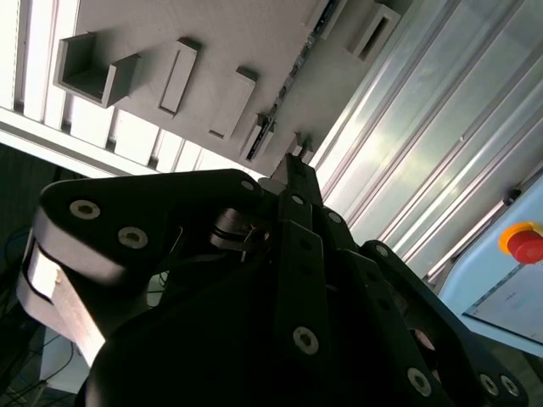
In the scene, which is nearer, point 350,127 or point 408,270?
point 408,270

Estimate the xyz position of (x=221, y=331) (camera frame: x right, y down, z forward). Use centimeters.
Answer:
(-1.0, 2.7, 6.8)

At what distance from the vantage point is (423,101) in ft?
0.89

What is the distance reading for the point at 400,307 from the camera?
11.2 cm

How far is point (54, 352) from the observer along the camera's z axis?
5.411 feet

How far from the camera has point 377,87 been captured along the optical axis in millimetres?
268

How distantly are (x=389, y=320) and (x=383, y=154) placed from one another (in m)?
0.24

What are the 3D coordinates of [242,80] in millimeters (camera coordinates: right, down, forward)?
(-21, -90, 251)

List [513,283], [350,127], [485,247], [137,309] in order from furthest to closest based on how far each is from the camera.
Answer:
[513,283] → [485,247] → [350,127] → [137,309]

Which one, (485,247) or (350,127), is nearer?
(350,127)

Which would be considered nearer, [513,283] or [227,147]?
[227,147]

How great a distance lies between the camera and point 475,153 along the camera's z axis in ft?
0.97

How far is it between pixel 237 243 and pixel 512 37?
267mm

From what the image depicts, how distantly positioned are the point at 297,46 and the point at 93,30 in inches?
5.96

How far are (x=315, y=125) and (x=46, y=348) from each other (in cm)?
194.7

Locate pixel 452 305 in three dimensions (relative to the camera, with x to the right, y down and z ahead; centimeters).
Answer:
(19.2, 11.1, 35.2)

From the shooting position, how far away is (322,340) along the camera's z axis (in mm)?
69

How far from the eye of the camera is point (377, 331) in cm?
7.8

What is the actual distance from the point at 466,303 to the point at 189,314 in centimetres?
36.8

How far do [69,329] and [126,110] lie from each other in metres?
0.24

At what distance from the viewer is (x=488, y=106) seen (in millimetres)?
272

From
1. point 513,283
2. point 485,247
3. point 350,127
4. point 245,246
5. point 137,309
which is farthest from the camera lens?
point 513,283

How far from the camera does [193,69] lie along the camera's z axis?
258mm
